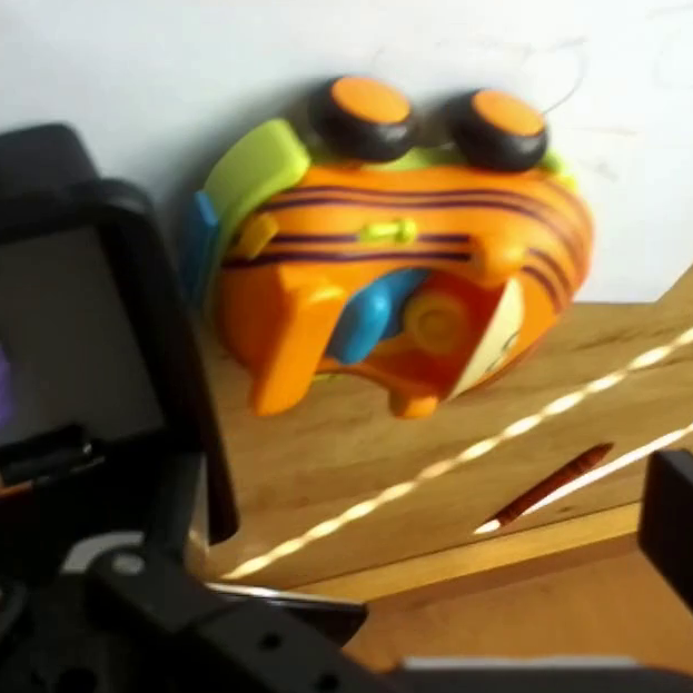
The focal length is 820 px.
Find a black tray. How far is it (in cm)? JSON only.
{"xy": [166, 317], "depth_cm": 19.9}
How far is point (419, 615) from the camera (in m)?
0.524
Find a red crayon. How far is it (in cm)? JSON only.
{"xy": [548, 488], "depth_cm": 48.7}
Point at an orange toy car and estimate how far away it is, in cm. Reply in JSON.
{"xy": [388, 220], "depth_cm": 20.7}
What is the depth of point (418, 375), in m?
0.243
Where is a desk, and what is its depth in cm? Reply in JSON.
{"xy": [315, 448], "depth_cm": 37.9}
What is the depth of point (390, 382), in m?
0.248
